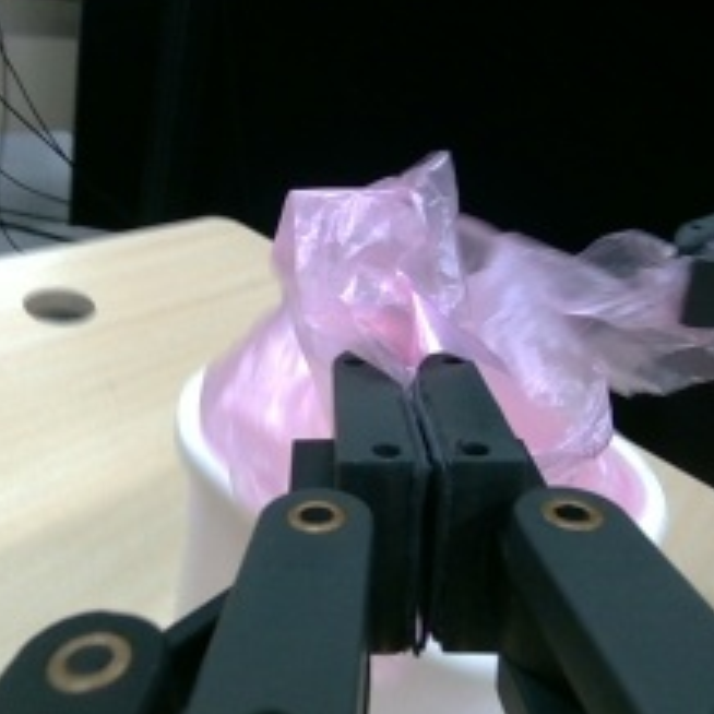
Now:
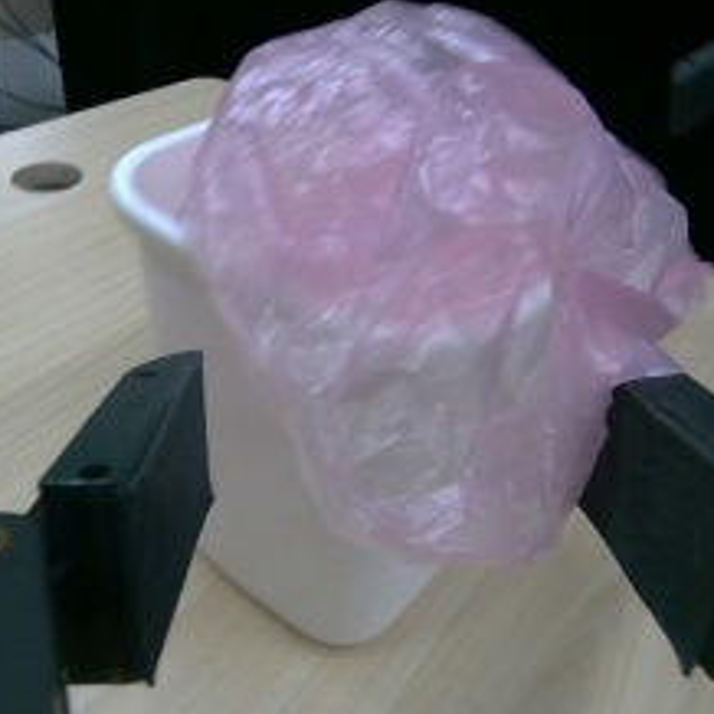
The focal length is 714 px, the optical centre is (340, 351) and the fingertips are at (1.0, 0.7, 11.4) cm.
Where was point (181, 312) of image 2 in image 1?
[216, 543]
